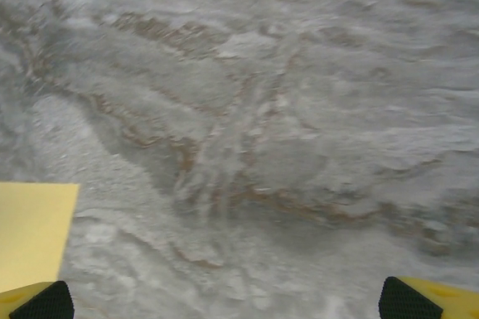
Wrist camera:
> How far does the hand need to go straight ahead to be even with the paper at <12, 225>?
About 14.1 cm along the axis.
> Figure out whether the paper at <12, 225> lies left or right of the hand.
Looks like left.
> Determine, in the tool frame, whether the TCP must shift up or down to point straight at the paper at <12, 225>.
Shift down.
